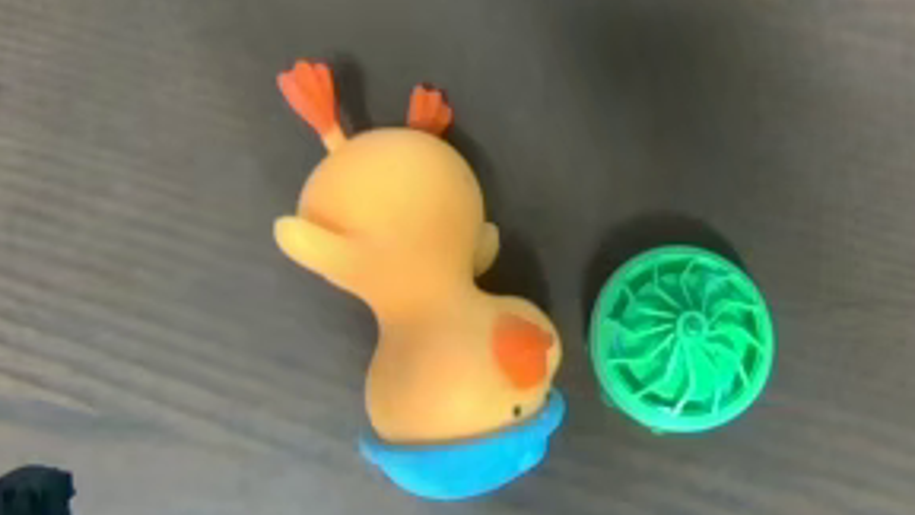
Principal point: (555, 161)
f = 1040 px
Q: Identify the green ball and give its position relative to the camera as x, y, z in inches, using the axes x right, y down, z forward.
A: [1.3, 1.7, 11.2]
Q: Measured from the camera, what are the coordinates of the orange rubber duck along x right, y down, z forward? Please use inches.
A: [-1.7, 0.8, 10.6]
